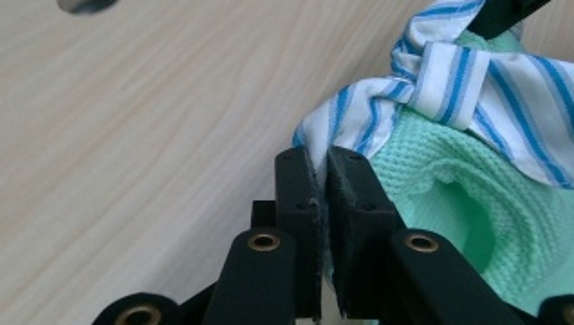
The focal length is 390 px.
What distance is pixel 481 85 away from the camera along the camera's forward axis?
131 millimetres

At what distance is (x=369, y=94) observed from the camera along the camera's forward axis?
0.341 feet

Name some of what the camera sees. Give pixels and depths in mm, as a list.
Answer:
- blue-and-white striped scarf (479,89): 131 mm

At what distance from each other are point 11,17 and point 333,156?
0.313 metres

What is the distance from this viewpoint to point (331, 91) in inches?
10.39

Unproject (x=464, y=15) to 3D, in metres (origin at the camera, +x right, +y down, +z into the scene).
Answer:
(0.066, -0.054, 0.143)

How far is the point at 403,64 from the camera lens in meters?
0.131

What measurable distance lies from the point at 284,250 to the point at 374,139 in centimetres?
4.5

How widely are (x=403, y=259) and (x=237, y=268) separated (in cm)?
2.7

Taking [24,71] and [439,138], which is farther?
[24,71]

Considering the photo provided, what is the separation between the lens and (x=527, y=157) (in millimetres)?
129

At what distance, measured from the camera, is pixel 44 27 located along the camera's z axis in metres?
0.286

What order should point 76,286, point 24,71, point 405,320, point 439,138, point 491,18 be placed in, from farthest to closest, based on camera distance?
point 24,71
point 76,286
point 491,18
point 439,138
point 405,320

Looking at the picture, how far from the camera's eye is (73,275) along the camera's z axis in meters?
0.191

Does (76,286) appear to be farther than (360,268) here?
Yes

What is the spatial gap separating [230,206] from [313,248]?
0.142m

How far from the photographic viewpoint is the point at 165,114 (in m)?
0.247

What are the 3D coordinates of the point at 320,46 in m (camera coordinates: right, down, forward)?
(0.025, -0.086, 0.287)
